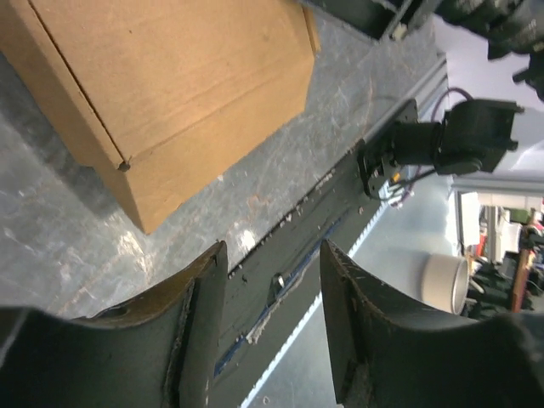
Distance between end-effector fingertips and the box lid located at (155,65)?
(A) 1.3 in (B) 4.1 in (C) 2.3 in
B
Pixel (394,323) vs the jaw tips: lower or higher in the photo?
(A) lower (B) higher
A
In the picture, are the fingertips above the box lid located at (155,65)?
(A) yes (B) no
B
